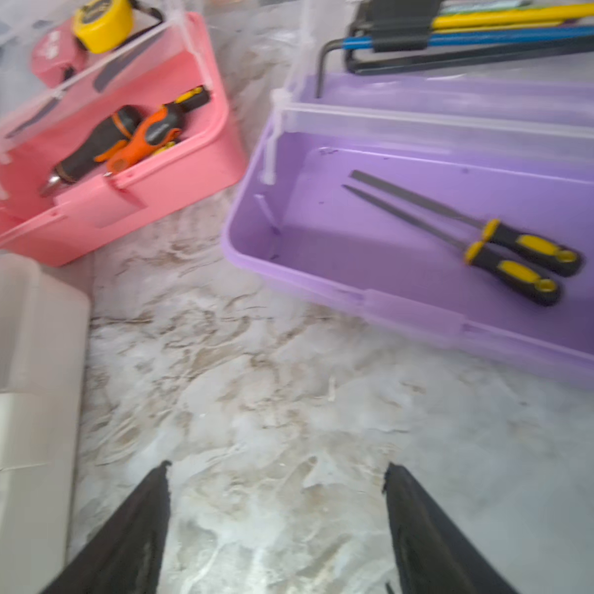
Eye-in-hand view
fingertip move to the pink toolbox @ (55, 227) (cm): 20.8 left; 0.3 up; 23.7 forward
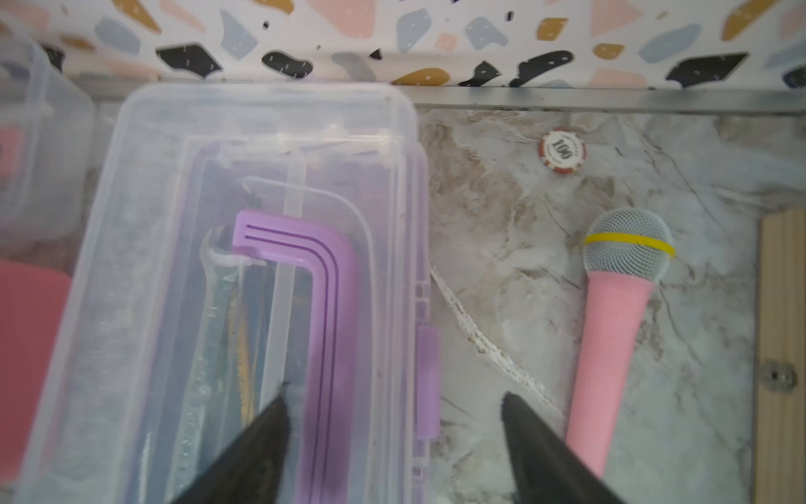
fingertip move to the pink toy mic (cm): 15.4 right; 0.1 up; 10.7 forward
